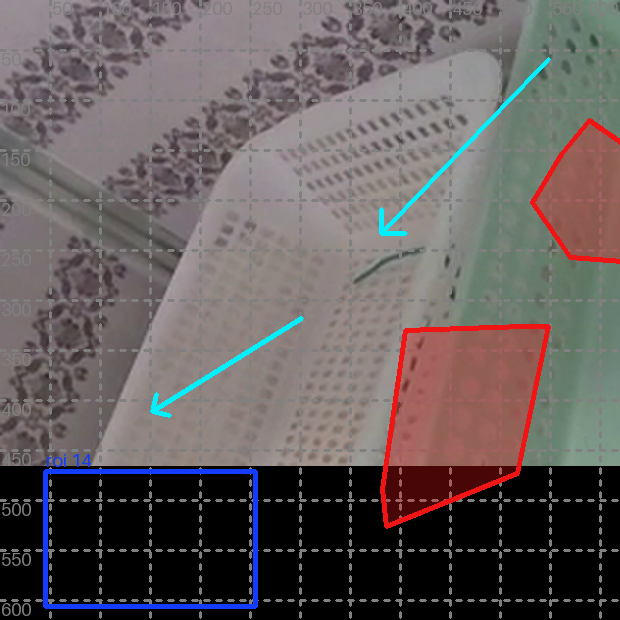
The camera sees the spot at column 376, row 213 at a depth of 24 inches.
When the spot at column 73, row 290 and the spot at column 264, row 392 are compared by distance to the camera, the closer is the spot at column 264, row 392.
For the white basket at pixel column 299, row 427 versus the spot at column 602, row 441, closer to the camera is the spot at column 602, row 441.
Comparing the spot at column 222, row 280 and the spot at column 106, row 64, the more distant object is the spot at column 106, row 64.
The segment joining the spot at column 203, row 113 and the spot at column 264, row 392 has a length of 10 inches.
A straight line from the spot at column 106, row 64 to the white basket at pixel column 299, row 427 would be 13 inches long.
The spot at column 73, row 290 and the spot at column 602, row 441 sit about 24 inches from each other.
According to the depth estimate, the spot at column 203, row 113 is 30 inches from the camera.
